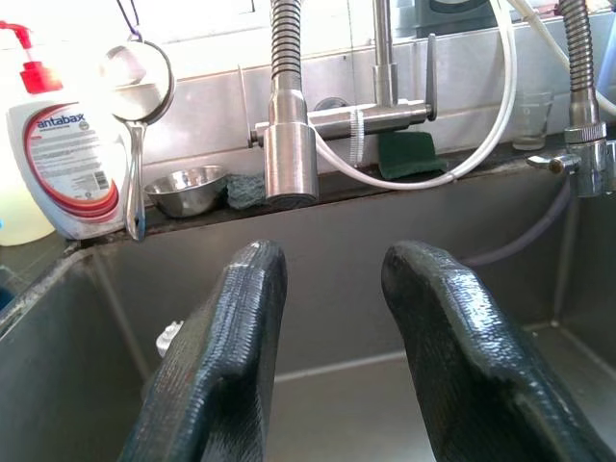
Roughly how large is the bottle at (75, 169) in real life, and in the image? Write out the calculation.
True size ≈ 15.9 cm
Edge pixels: (43, 65), (96, 235)
Size in pixels = √((96 - 43)² + (235 - 65)²) = 178 px
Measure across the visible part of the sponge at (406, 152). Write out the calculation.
True size ≈ 6.2 cm
Edge pixels: (379, 157), (434, 148)
Size in pixels = √((434 - 379)² + (157 - 148)²) = 56 px
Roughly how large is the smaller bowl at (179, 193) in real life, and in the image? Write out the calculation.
True size ≈ 7.2 cm
Edge pixels: (151, 199), (223, 186)
Size in pixels = √((223 - 151)² + (199 - 186)²) = 73 px
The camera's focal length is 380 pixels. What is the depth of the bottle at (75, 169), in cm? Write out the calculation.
Depth = focal length · true size / size in pixels = 380 · 15.9 / 178 = 33.9 cm
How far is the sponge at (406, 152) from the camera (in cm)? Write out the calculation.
Depth = focal length · true size / size in pixels = 380 · 6.2 / 56 = 42.1 cm
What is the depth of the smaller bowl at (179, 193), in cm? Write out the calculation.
Depth = focal length · true size / size in pixels = 380 · 7.2 / 73 = 37.5 cm
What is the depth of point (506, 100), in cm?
40.9
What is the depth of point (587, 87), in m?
0.263
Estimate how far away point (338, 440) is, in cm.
40.2
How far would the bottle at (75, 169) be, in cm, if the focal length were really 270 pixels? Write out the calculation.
Depth = focal length · true size / size in pixels = 270 · 15.9 / 178 = 24.1 cm
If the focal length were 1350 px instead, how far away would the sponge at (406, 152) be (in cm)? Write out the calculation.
Depth = focal length · true size / size in pixels = 1350 · 6.2 / 56 = 149.5 cm
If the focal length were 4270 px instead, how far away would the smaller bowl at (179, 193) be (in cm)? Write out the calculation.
Depth = focal length · true size / size in pixels = 4270 · 7.2 / 73 = 421.2 cm
